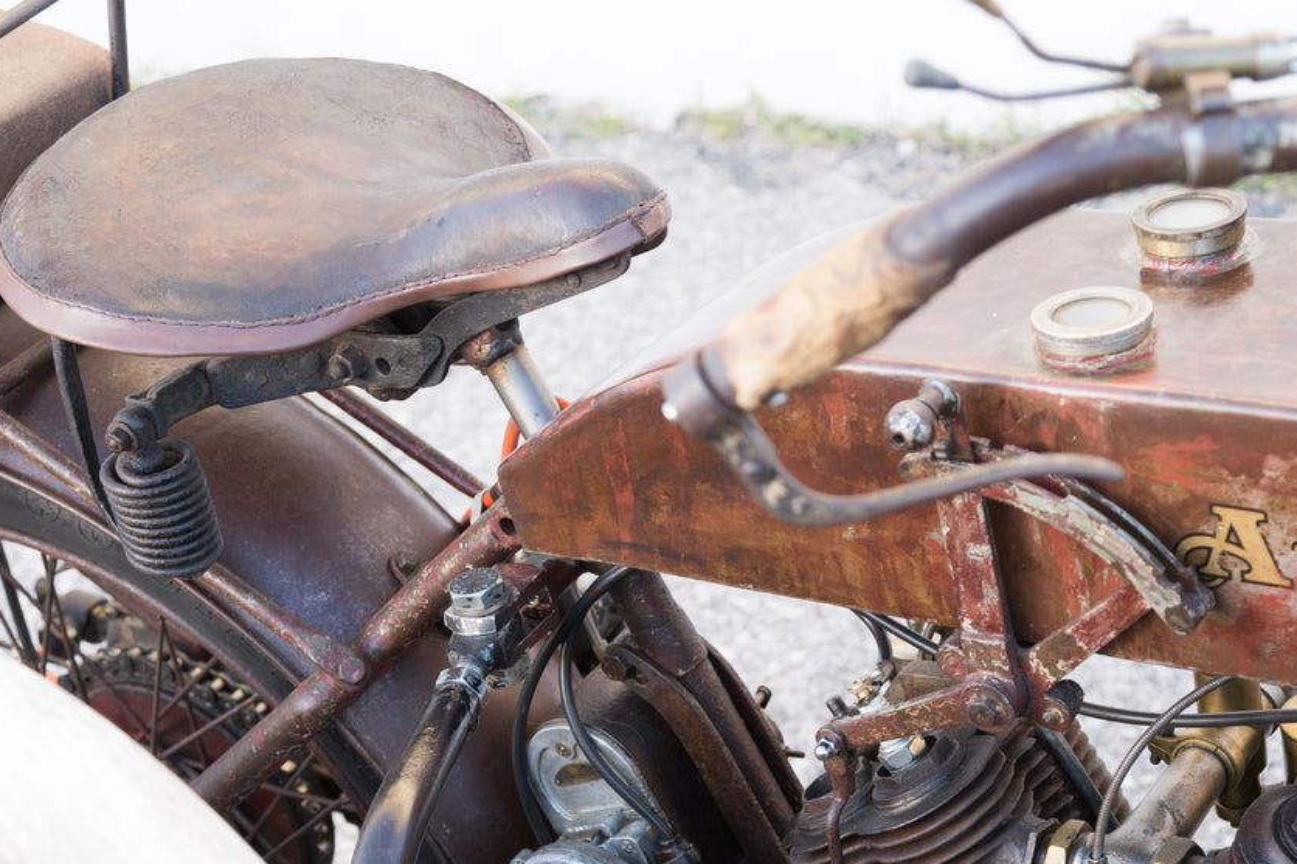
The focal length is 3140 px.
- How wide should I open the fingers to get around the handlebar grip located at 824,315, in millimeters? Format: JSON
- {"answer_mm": 36}
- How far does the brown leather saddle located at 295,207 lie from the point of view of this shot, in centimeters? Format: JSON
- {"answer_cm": 155.6}
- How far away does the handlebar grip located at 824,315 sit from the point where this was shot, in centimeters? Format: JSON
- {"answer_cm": 115.8}
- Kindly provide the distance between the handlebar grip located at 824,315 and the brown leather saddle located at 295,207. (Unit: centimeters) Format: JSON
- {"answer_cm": 49.5}
